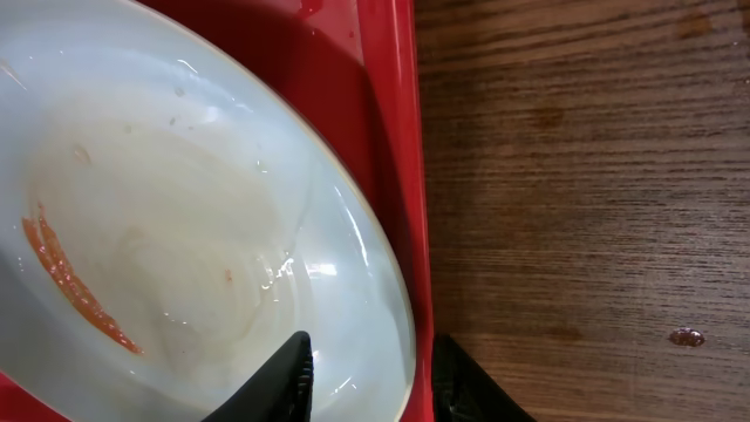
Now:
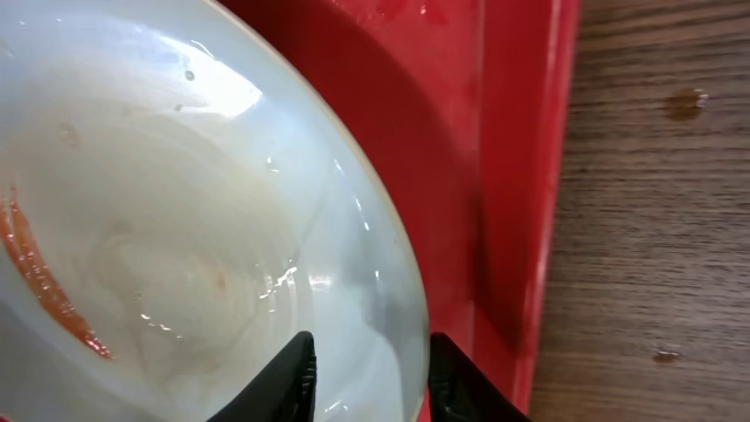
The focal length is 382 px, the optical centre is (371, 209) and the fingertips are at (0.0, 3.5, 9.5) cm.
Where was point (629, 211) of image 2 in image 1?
[516, 209]
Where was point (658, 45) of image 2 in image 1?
[518, 63]
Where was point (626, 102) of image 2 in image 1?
[498, 113]
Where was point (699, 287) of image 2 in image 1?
[585, 275]
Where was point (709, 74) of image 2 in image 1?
[564, 88]
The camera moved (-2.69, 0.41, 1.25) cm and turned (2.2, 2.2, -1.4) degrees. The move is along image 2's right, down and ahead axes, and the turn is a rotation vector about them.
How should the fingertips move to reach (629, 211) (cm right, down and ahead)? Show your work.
In image 1: (516, 209)
Lens distortion: small
With the camera's turn undone = (516, 209) rotated by (-2.2, -2.2, 1.4) degrees = (499, 227)
Parallax in x = 499 - 629 = -130 px
Pixels from centre = 499 - 371 = 128 px
Depth = (focal length * move right - pixels from centre * move ahead) / parallax = (382 * (-2.69) - 128 * 1.25) / (-130) = (-1027.58 - 160) / (-130) = -1187.58 / (-130) = 9.1 cm
Right of the camera = (x - centre x) * depth / focal length = (629 - 371) * 9.1 / 382 = 6.1 cm
Down from the camera = (y - centre y) * depth / focal length = (211 - 209) * 9.1 / 382 = 0.0 cm
Offset = (right, down, depth) - fingertips = (6.1, 0.0, 9.1) - (0.0, 3.5, 9.5) = (6.1, -3.5, -0.4) cm
Between the fingers? no
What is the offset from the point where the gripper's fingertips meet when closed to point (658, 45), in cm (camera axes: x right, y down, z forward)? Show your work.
In image 1: (518, 63)
Lens distortion: small
With the camera's turn undone = (518, 63) rotated by (-2.2, -2.2, 1.4) degrees = (503, 85)
Parallax in x = 503 - 658 = -155 px
Pixels from centre = 503 - 371 = 132 px
Depth = (focal length * move right - pixels from centre * move ahead) / parallax = (382 * (-2.69) - 132 * 1.25) / (-155) = (-1027.58 - 165) / (-155) = -1192.58 / (-155) = 7.7 cm
Right of the camera = (x - centre x) * depth / focal length = (658 - 371) * 7.7 / 382 = 5.8 cm
Down from the camera = (y - centre y) * depth / focal length = (45 - 209) * 7.7 / 382 = -3.3 cm
Offset = (right, down, depth) - fingertips = (5.8, -3.3, 7.7) - (0.0, 3.5, 9.5) = (5.8, -6.8, -1.8) cm
Between the fingers? no
